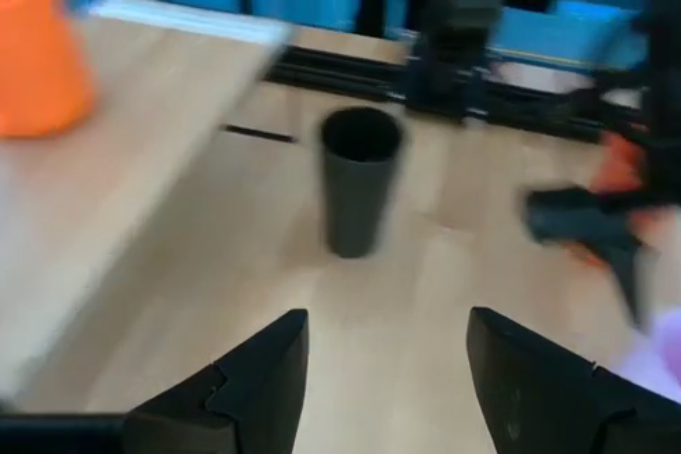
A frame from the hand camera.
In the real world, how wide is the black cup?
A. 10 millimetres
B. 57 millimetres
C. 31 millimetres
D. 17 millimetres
B

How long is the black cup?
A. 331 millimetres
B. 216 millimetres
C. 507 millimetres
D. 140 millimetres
D

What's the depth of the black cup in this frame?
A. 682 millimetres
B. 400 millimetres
B

